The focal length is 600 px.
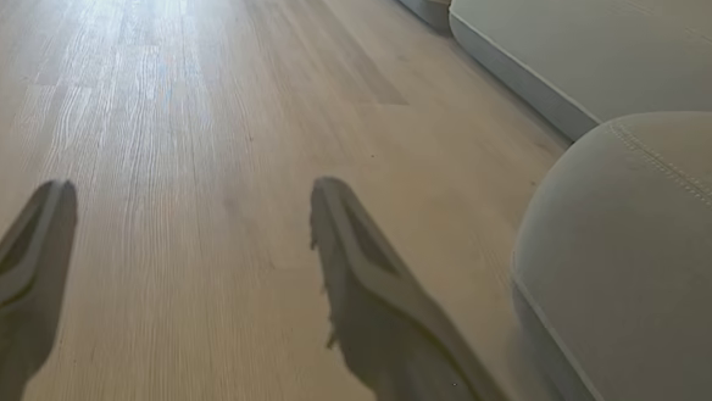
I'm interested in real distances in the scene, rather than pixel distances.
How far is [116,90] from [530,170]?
35.16 inches

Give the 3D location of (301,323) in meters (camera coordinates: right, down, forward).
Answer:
(-0.074, 0.161, 0.817)

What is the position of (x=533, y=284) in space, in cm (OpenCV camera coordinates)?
(19.8, 9.4, 77.4)

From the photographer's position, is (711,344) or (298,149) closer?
(711,344)

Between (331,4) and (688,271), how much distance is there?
1.71 metres

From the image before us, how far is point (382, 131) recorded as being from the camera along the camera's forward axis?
1.33 m

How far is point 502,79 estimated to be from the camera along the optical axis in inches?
63.77

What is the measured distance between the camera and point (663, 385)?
60.4 centimetres

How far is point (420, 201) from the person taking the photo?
3.703 ft

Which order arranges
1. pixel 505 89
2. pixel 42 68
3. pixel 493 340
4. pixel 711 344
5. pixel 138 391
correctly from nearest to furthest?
1. pixel 711 344
2. pixel 138 391
3. pixel 493 340
4. pixel 42 68
5. pixel 505 89

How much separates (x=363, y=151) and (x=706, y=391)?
2.510 feet

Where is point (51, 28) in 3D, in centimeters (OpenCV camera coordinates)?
(-82.3, -46.6, 146.7)

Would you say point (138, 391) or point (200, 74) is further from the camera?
point (200, 74)

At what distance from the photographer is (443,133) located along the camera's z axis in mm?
1378

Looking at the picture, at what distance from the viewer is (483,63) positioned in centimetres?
169.8

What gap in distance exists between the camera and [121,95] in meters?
1.23

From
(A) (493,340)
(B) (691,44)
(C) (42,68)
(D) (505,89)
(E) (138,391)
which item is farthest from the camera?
(D) (505,89)

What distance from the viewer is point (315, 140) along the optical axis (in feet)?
4.05

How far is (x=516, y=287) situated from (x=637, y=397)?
21.1 cm

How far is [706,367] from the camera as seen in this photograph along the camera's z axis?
0.57 m

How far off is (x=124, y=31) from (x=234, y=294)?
104.1 centimetres

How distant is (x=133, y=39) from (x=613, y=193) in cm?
126.1

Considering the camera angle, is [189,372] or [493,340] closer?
[189,372]
